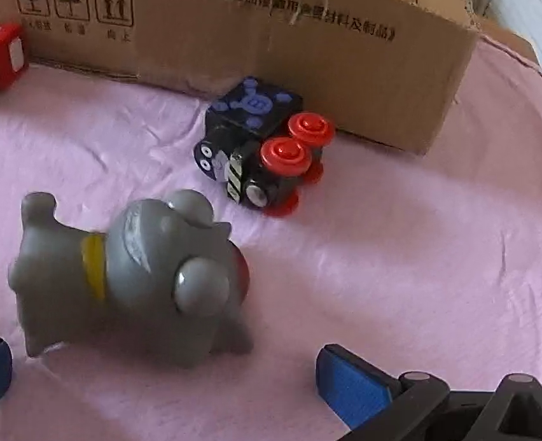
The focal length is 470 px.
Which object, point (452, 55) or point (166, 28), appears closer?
point (452, 55)

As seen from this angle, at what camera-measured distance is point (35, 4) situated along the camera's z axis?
0.202m

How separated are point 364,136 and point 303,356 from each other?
0.114 metres

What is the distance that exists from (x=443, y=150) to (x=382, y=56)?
0.253 feet

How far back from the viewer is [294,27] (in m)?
0.191

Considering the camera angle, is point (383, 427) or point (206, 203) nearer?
point (383, 427)

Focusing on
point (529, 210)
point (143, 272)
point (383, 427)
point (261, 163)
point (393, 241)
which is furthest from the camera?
point (529, 210)

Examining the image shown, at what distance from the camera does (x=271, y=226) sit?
189 millimetres

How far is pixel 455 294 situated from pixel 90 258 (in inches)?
5.69

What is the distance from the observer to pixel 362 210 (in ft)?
0.673

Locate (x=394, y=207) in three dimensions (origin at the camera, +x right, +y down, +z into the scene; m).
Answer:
(0.056, -0.006, 0.211)

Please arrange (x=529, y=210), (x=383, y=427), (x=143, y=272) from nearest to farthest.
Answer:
(x=383, y=427), (x=143, y=272), (x=529, y=210)

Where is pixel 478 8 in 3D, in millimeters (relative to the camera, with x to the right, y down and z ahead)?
(604, -572, 1135)

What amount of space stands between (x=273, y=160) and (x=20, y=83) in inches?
5.84

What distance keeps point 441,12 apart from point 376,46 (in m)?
0.092

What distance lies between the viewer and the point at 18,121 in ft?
0.662

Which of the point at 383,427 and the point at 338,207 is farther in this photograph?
the point at 338,207

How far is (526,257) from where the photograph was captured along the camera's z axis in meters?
0.210

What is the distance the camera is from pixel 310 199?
20.3 cm

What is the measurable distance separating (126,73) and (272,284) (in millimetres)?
135

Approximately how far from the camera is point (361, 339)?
166mm

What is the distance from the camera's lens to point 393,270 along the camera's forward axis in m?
0.188

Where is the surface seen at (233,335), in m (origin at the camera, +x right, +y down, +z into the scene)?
(-0.011, 0.036, 0.147)
